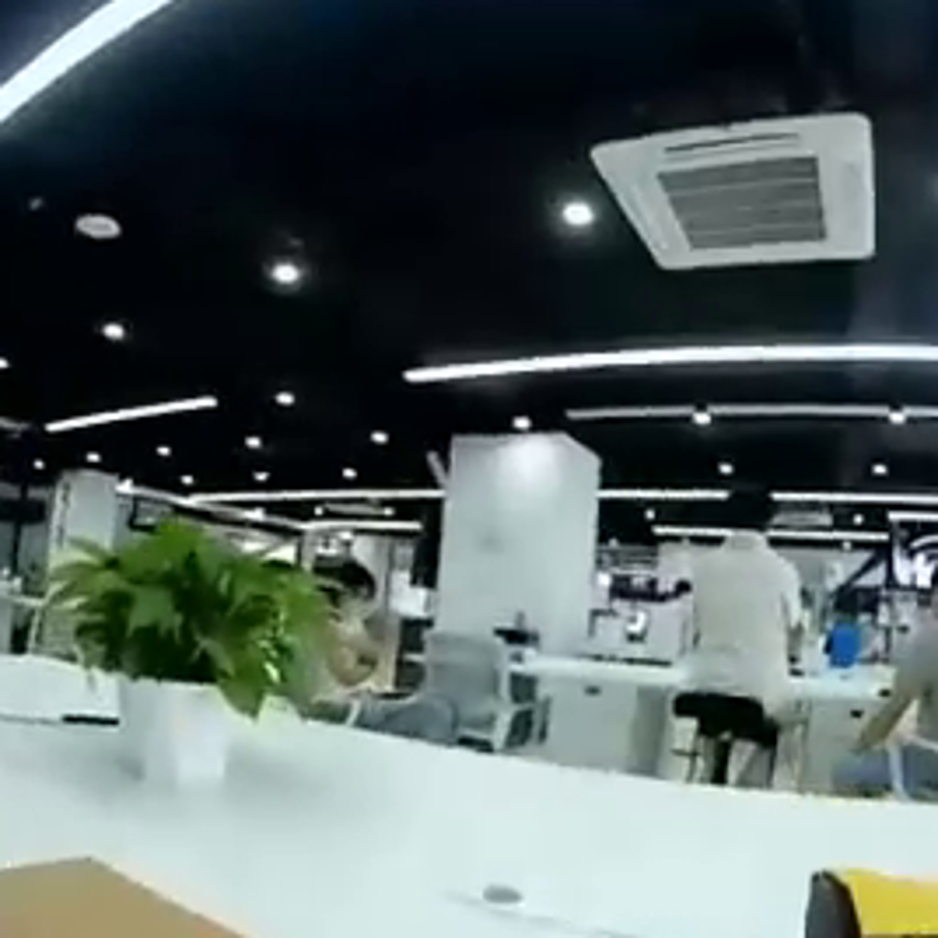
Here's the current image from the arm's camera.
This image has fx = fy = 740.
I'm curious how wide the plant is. 17.0 cm
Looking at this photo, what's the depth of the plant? 79.2 cm
